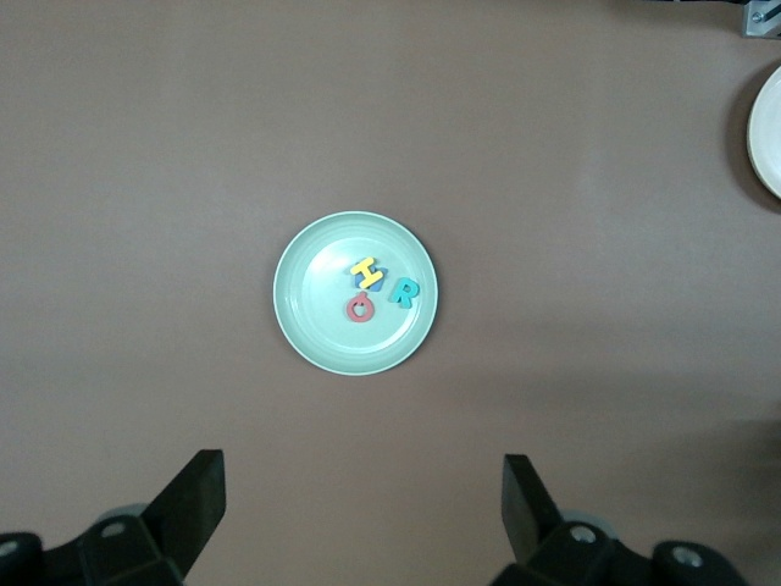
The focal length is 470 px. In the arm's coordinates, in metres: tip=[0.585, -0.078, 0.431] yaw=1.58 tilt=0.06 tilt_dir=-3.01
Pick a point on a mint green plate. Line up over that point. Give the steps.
Mint green plate: pixel (315, 287)
Where the gripper would land: (389, 338)
Offset right in the picture ~ -0.091 m
Offset up in the picture ~ 0.065 m
Picture right, in the arm's axes = (cos(yaw), sin(yaw)) = (cos(1.58), sin(1.58)) = (-0.009, 1.000)
Picture up, in the arm's axes = (-sin(yaw), cos(yaw)) = (-1.000, -0.009)
Move = offset right * picture right + offset up * picture up = -0.091 * (-0.009, 1.000) + 0.065 * (-1.000, -0.009) = (-0.064, -0.092) m
New position = tip + move = (0.585, -0.078) + (-0.064, -0.092) = (0.521, -0.170) m
Length of the move = sqrt((-0.064)**2 + (-0.092)**2) = 0.112 m
Lined up already (within 0.02 m)? 0.112 >= 0.02, so no
